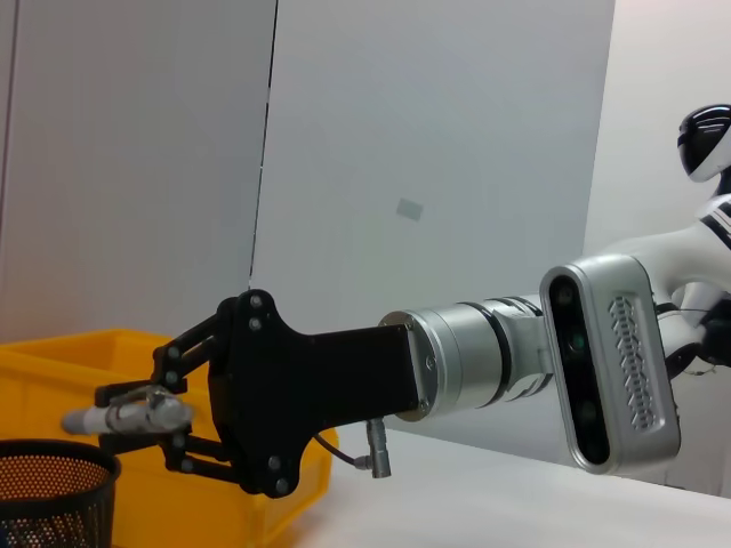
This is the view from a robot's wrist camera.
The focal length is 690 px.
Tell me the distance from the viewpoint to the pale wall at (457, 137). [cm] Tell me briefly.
The pale wall at (457, 137) lies at roughly 81.2 cm from the camera.
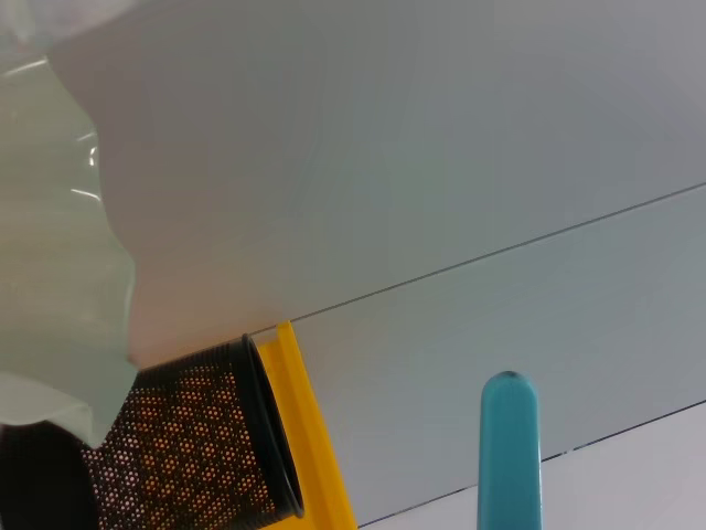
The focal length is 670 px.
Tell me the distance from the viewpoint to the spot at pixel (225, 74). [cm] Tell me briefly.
The spot at pixel (225, 74) lies at roughly 37.3 cm from the camera.
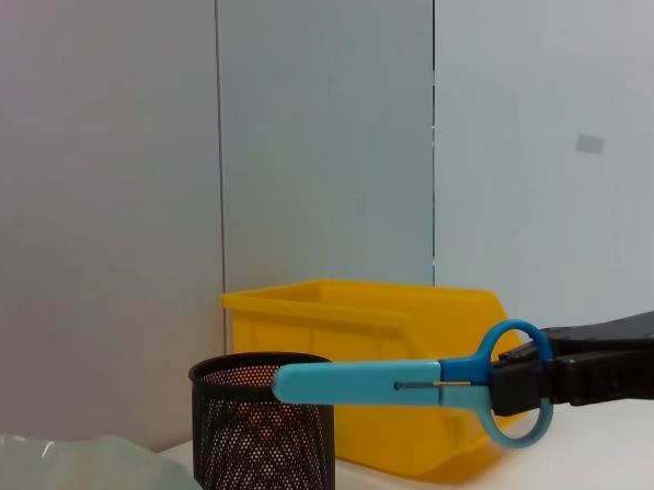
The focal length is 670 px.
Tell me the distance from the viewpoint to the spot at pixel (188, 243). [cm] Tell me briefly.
The spot at pixel (188, 243) lies at roughly 55.7 cm from the camera.
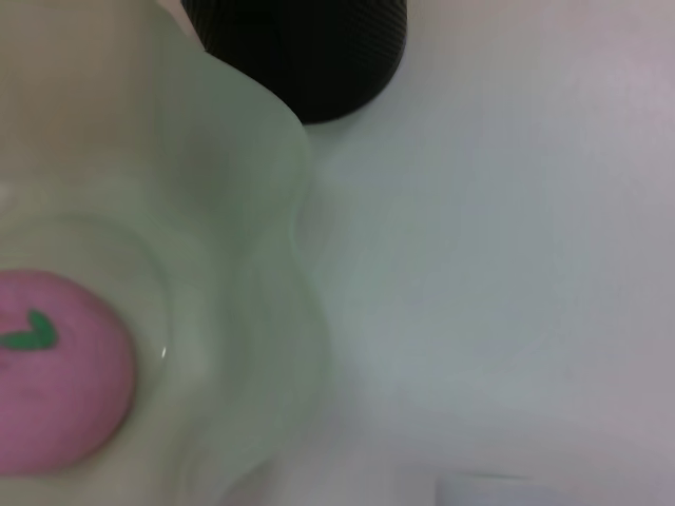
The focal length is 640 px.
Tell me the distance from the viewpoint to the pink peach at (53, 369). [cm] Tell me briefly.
The pink peach at (53, 369) lies at roughly 19.1 cm from the camera.
